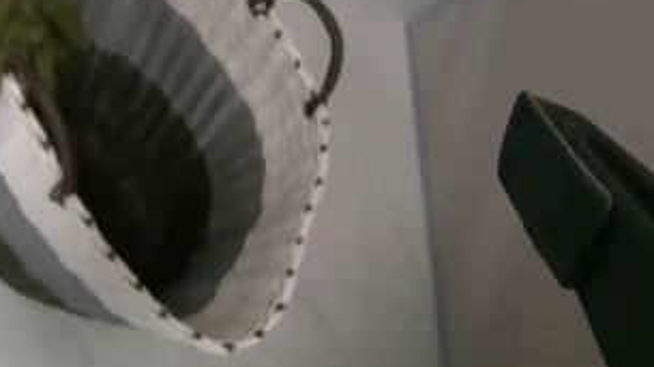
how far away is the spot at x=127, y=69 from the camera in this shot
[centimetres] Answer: 97.9 cm
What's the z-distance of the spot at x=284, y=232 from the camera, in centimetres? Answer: 73.2 cm
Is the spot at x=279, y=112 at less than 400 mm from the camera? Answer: no
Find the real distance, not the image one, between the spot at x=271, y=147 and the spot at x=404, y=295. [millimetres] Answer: 557 mm
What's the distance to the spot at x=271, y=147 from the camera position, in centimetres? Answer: 84.5 cm
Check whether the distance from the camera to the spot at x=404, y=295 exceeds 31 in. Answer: yes
